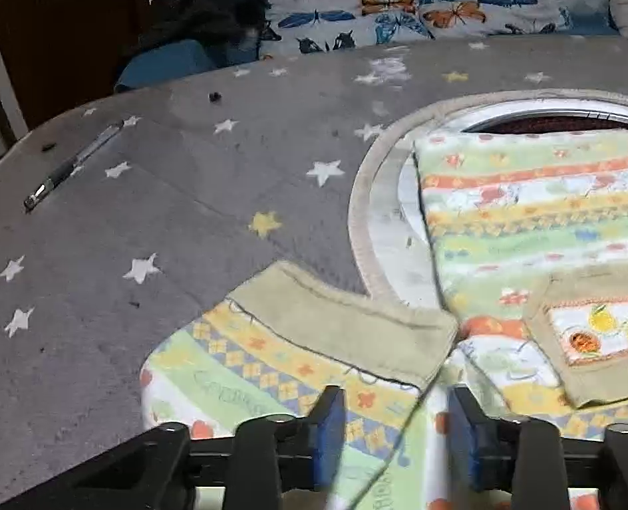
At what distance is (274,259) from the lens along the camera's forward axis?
0.260 meters

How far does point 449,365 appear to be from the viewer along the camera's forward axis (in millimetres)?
174

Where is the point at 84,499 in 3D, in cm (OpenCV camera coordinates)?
(-3.8, 3.7, 6.5)

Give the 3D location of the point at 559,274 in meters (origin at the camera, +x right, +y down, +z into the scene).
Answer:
(0.112, 0.008, 0.207)

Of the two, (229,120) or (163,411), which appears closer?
(163,411)

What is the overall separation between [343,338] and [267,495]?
12.3 centimetres

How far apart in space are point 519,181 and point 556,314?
116 mm

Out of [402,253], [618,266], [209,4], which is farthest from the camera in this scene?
[209,4]

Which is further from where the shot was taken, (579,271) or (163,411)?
(579,271)

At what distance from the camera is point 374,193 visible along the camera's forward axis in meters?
0.293

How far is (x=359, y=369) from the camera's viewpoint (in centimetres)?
17.9

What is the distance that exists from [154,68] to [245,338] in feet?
4.229

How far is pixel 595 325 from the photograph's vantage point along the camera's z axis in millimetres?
180

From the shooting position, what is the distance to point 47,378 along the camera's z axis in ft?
0.738

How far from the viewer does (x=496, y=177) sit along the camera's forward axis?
28.4 centimetres

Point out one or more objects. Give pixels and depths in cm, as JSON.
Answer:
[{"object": "grey star-patterned table cover", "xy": [62, 310], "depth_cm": 26.6}, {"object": "beige chest pocket", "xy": [621, 336], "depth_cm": 17.3}, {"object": "beige cuff", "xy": [348, 323], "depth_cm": 19.9}, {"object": "pen", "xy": [72, 164], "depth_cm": 42.5}]

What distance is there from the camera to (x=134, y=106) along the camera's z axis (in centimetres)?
53.4

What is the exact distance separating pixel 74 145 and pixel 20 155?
4.05 inches
